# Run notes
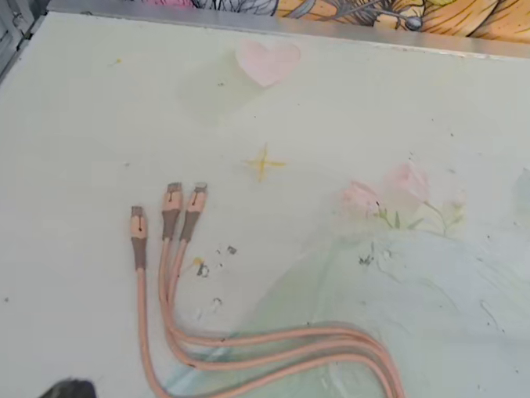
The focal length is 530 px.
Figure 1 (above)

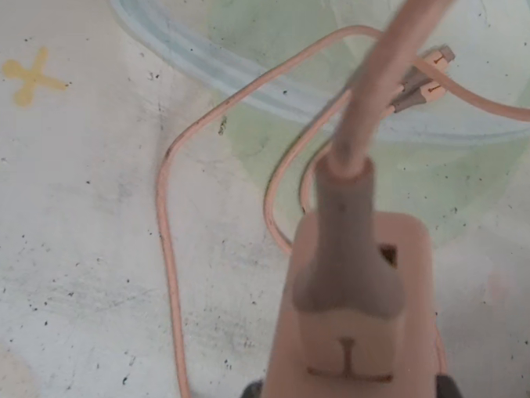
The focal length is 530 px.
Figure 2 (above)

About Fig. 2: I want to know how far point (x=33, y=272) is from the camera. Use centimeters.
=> 23 cm
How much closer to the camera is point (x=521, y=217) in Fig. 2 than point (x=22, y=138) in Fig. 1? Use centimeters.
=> 10 cm
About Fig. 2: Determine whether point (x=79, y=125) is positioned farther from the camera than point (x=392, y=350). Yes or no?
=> Yes
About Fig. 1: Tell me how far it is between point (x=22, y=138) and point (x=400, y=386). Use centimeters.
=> 29 cm
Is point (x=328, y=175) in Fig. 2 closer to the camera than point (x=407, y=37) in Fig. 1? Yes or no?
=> Yes
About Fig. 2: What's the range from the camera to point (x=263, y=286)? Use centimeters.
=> 26 cm
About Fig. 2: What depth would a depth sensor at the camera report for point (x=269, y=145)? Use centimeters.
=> 26 cm
